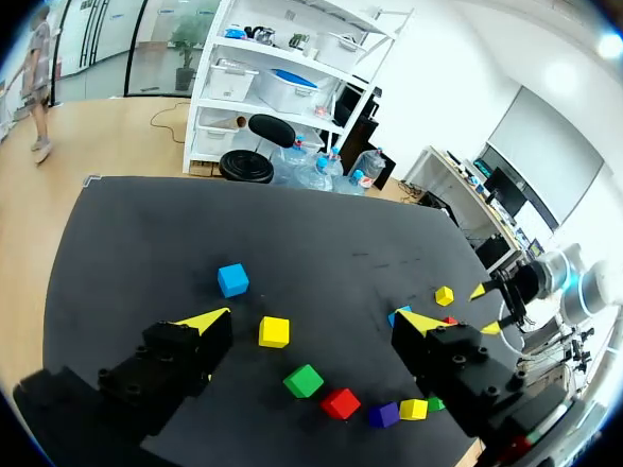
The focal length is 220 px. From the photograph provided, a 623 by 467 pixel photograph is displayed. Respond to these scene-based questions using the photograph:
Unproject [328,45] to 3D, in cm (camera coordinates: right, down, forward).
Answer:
(10.7, -119.6, 104.3)

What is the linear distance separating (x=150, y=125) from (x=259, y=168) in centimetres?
154.6

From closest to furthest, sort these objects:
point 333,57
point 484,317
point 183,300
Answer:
point 183,300, point 484,317, point 333,57

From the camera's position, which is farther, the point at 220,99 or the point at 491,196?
the point at 491,196

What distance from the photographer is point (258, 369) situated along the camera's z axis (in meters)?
0.223

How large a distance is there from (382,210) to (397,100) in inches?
83.69

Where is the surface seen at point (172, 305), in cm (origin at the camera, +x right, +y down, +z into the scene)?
(-17.1, 8.9, 22.7)

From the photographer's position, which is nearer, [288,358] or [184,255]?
[288,358]

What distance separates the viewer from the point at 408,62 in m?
1.660

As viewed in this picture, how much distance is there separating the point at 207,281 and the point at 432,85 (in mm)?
2827

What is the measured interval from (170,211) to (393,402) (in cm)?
43.6

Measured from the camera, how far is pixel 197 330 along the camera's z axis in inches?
2.82

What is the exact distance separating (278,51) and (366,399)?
1525 mm

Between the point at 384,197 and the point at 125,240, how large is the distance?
97.23 inches

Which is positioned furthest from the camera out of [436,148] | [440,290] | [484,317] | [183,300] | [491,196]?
[436,148]

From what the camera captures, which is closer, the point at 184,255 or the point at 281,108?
the point at 184,255

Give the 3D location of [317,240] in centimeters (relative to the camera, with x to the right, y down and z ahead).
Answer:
(1.2, 1.3, 41.1)

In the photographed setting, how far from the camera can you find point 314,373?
220 millimetres

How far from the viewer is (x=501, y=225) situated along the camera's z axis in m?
1.755

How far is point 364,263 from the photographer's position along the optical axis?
1.382 feet

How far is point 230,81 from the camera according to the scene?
1040mm

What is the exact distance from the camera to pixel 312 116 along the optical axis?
1521 mm

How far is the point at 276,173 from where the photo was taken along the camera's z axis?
1.427 m
